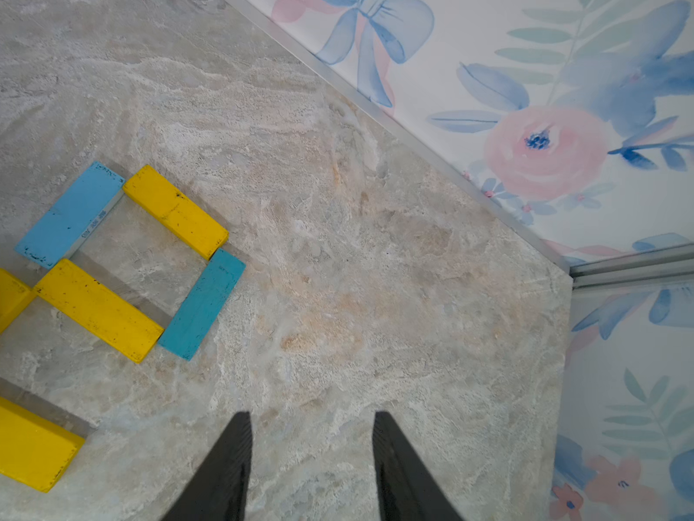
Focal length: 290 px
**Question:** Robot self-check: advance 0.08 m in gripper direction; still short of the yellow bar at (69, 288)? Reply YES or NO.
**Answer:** YES

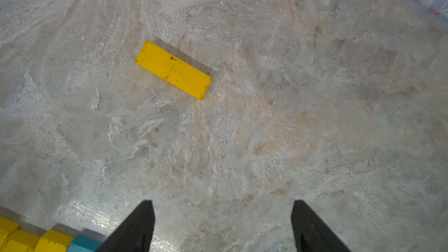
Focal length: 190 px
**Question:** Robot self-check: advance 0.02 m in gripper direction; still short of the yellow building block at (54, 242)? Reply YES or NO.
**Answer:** YES

